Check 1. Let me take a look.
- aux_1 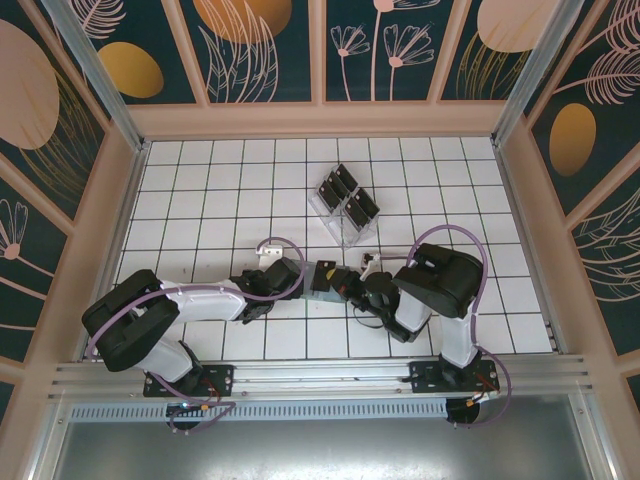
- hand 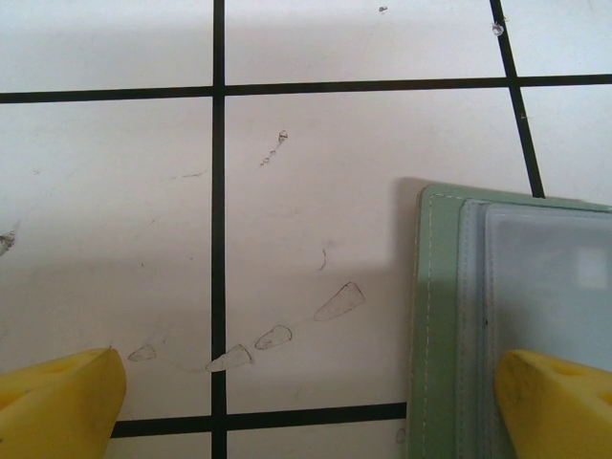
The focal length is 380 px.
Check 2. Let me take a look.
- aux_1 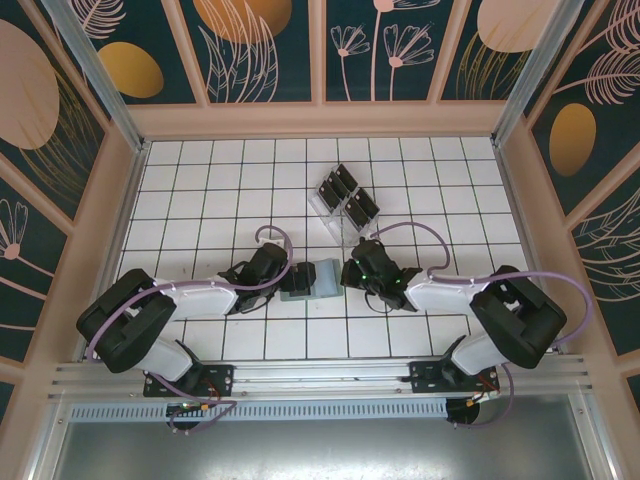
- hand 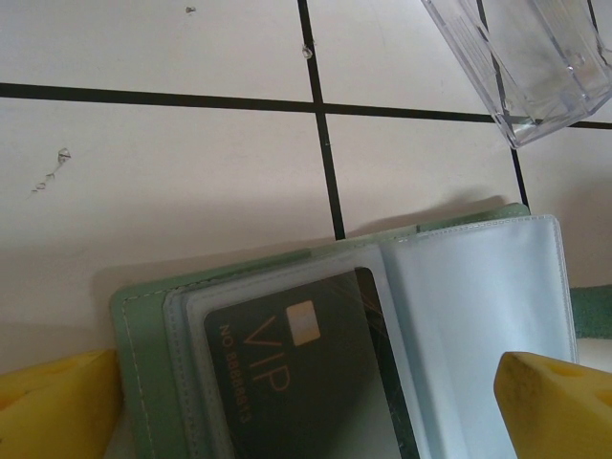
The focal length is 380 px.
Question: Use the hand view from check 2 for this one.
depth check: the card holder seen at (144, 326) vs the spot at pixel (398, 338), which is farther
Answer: The spot at pixel (398, 338) is deeper.

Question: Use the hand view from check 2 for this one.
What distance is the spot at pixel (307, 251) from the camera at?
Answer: It's roughly 119 mm from the lens.

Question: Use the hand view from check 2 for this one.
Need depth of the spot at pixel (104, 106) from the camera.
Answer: Close to 105 mm.

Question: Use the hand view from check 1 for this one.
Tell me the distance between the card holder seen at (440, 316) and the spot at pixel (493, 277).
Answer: Estimated: 18 mm.

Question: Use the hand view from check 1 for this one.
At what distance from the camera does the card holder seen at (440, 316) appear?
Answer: About 102 mm.

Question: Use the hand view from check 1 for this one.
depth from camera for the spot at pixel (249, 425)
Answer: Looks like 99 mm.

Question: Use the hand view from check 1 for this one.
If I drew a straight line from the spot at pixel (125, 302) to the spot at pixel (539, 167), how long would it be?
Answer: Somewhere around 133 mm.

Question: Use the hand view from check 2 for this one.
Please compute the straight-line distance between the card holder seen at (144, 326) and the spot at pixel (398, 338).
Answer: 74 mm or so.

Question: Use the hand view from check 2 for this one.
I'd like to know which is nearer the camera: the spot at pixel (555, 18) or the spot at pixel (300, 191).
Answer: The spot at pixel (300, 191) sits closer.

